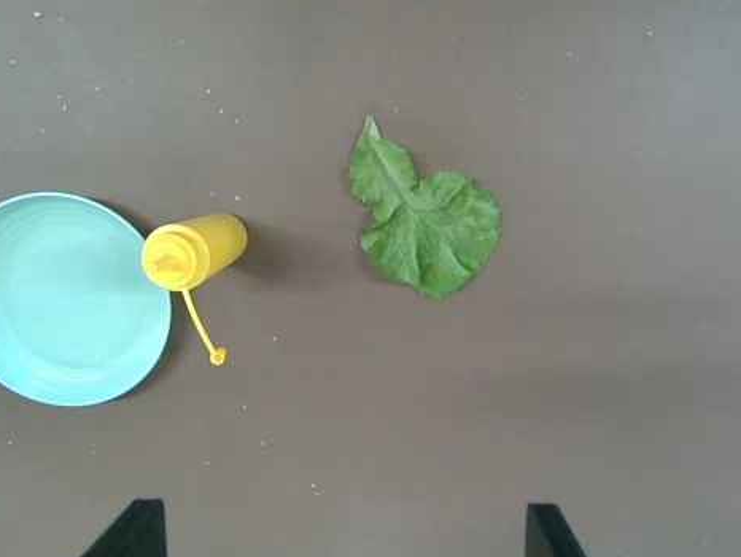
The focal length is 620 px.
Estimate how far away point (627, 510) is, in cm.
63.6
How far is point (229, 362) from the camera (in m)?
0.594
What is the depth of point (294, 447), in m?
0.615
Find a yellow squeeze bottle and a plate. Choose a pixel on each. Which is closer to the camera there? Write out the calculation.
Yellow squeeze bottle: at (185, 252), depth ≈ 42.1 cm
Plate: at (58, 311), depth ≈ 57.3 cm
Depths: 42.1 < 57.3
Closer to the camera: yellow squeeze bottle
